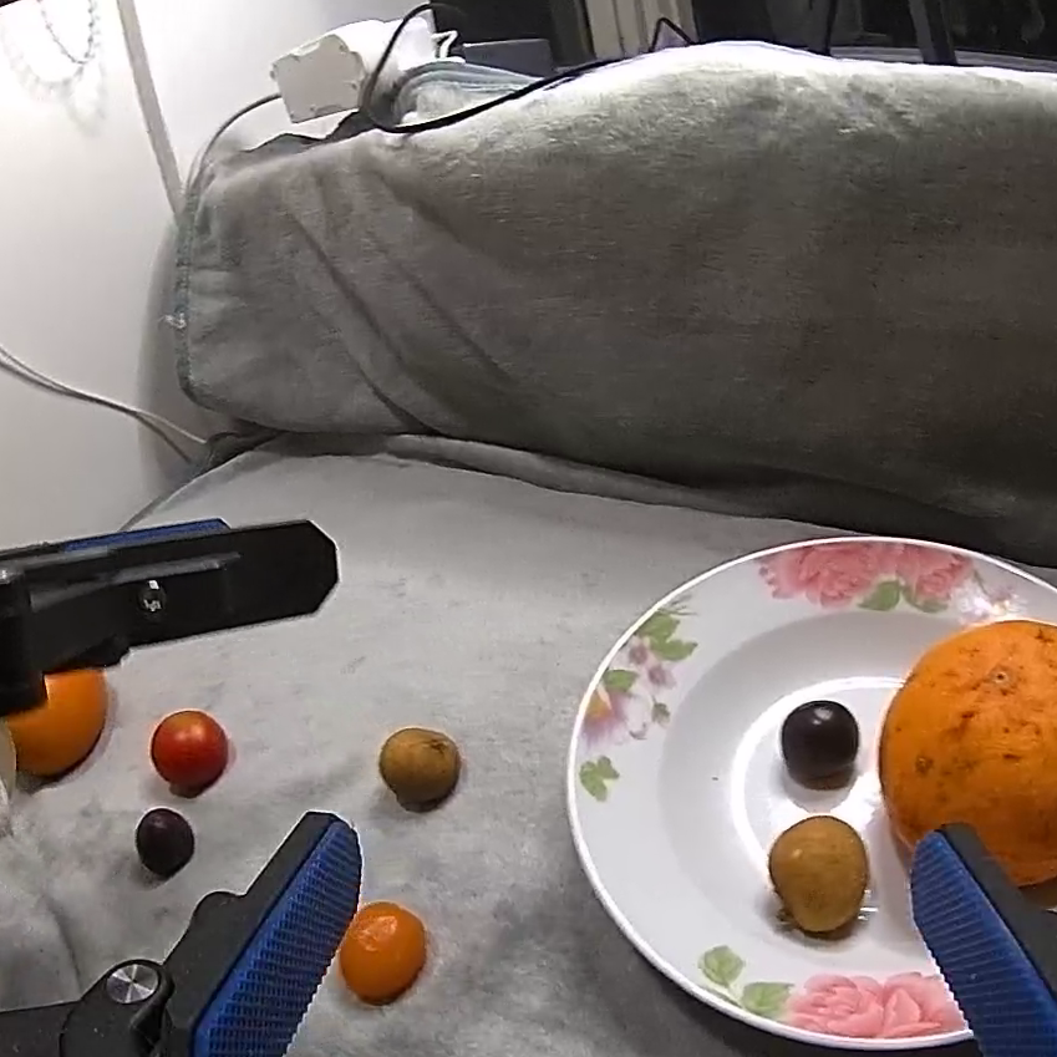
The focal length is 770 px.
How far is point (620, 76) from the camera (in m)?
0.261
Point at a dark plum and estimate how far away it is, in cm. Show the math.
Pixel: (819, 743)
Opposite edges: (781, 745), (859, 745)
Span in the image = 859 - 781 = 78 px
Physical span ~ 2.4 cm
Distance = focal length * physical span / span in the image = 770 * 2.4 / 78 = 23.7 cm
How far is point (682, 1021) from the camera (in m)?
0.178
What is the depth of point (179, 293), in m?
0.407
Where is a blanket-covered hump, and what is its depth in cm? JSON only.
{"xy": [875, 308], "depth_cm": 25.3}
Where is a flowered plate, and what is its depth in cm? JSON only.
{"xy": [664, 706], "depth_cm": 23.9}
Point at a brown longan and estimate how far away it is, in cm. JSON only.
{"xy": [819, 874], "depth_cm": 18.3}
